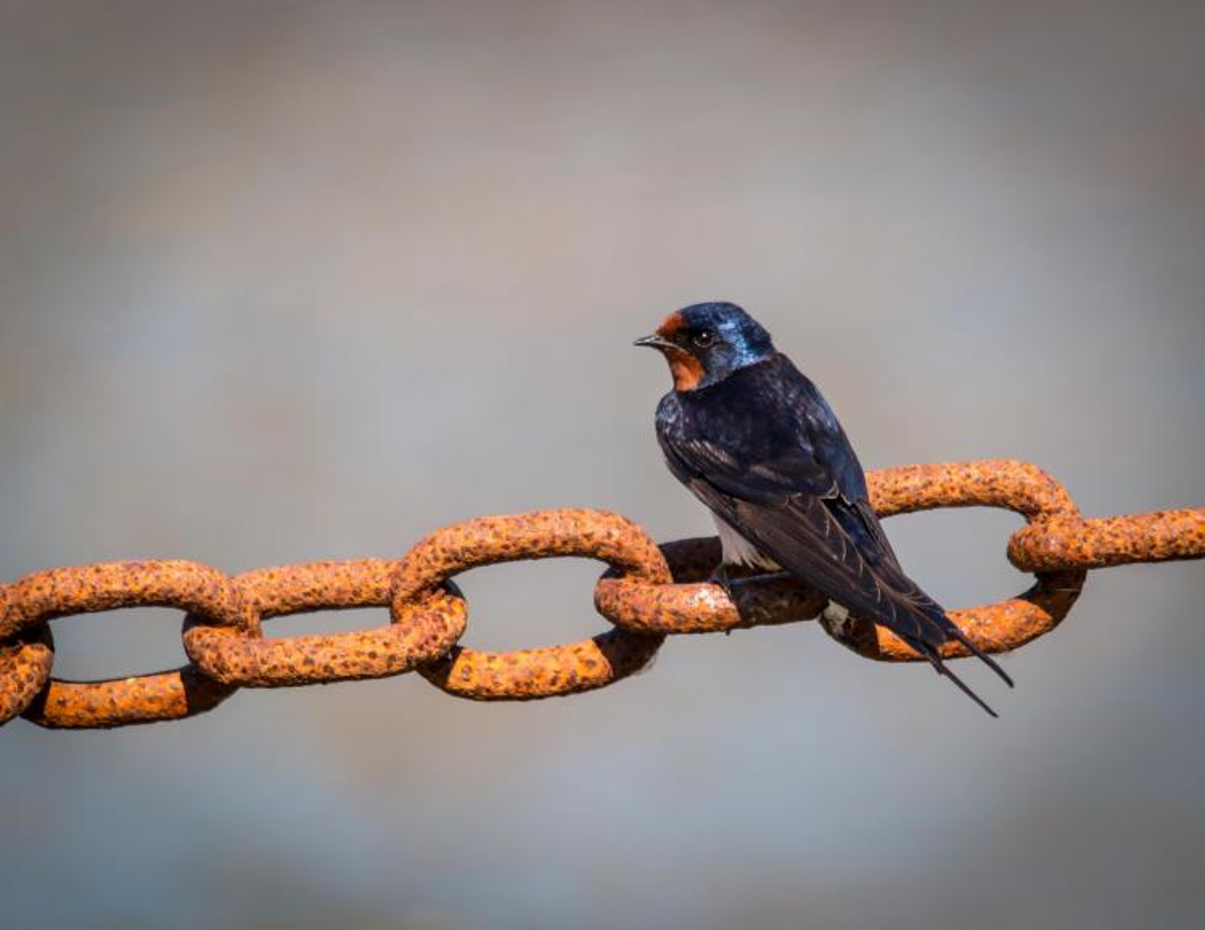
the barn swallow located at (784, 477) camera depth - 0.691 m
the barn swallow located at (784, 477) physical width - 0.056 m
